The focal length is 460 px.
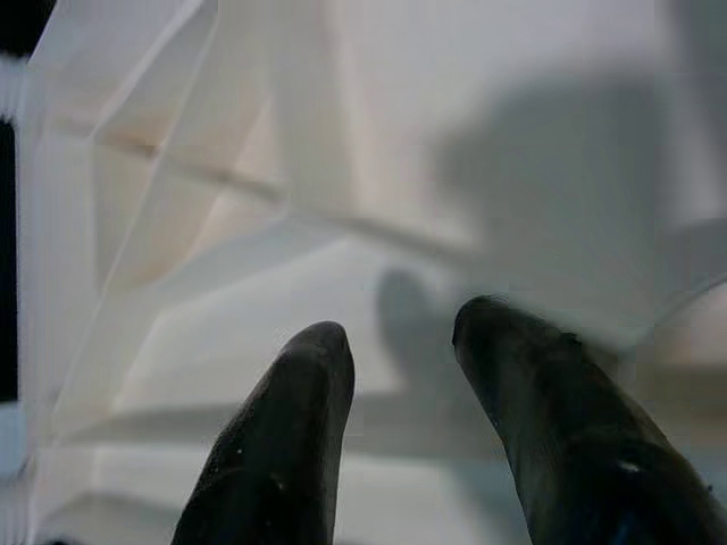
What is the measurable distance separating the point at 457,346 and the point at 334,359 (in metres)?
0.036

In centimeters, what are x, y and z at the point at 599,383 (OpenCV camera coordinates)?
(3.3, 1.6, 6.5)

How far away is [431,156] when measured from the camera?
4.90 inches

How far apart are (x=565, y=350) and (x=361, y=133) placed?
87mm

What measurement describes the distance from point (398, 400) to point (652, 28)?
0.332 feet

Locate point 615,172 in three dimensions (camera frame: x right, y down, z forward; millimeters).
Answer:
(50, -21, 93)

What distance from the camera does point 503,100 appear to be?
11.2cm

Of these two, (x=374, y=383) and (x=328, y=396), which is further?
(x=374, y=383)

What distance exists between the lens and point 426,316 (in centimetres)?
12.1

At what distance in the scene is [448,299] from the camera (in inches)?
4.62

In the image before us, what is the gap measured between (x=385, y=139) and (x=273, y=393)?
8.5cm

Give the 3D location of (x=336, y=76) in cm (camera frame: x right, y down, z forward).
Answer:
(-0.9, -5.9, 13.8)

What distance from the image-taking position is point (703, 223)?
0.081m

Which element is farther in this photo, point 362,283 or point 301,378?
point 362,283

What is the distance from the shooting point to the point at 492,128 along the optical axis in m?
0.114

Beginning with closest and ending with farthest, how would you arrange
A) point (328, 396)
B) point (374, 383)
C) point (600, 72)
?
1. point (328, 396)
2. point (600, 72)
3. point (374, 383)

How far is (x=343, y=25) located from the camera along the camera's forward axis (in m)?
0.137

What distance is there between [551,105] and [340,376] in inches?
3.02

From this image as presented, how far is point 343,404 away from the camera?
83 mm

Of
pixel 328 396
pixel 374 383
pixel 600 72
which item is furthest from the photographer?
pixel 374 383

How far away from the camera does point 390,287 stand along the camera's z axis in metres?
0.131
